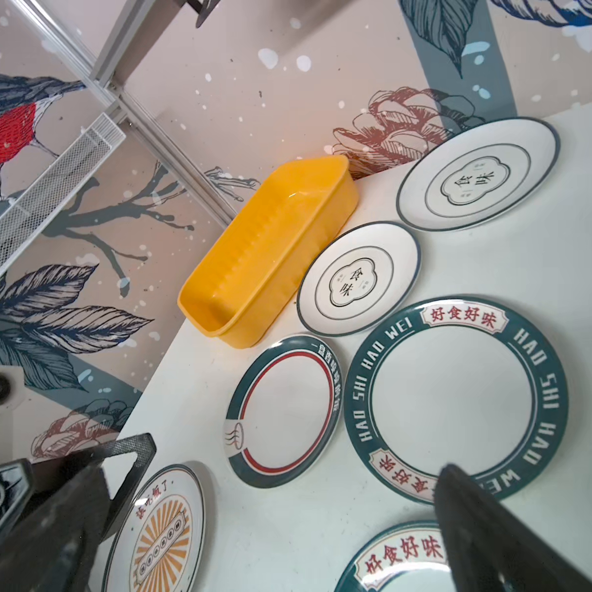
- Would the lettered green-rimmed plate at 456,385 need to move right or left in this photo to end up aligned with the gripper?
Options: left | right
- left
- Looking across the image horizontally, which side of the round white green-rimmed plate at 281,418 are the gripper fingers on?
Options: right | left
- left
